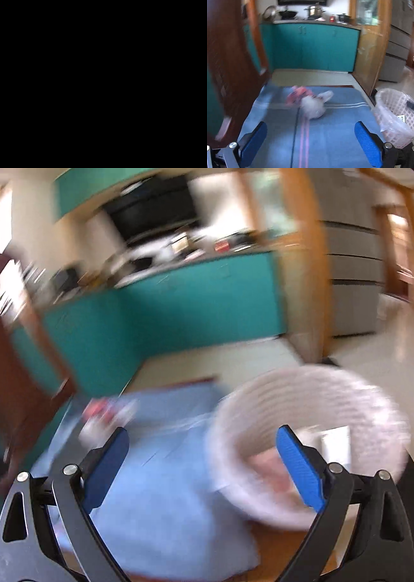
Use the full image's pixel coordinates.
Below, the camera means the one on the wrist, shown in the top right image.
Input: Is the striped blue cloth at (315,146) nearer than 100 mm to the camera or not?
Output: nope
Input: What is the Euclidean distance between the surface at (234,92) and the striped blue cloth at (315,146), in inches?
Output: Somewhere around 9.3 in.
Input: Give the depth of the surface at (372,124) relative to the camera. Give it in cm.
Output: Estimated at 29.4 cm.
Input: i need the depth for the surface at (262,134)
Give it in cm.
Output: 9.2 cm.
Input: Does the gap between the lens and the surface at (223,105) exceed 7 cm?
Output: yep
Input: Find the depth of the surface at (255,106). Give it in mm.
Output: The depth is 362 mm.
